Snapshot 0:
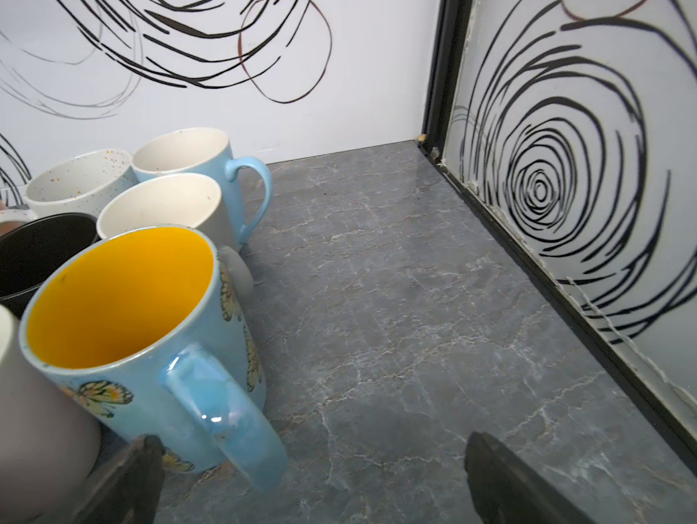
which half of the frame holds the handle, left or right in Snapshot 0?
left
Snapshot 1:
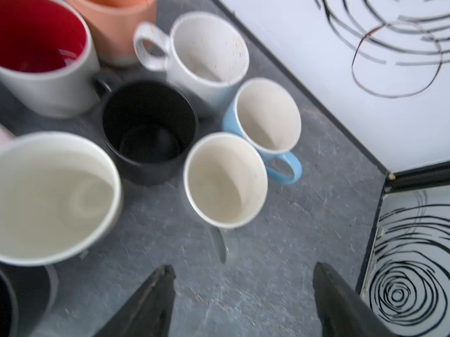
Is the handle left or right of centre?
left
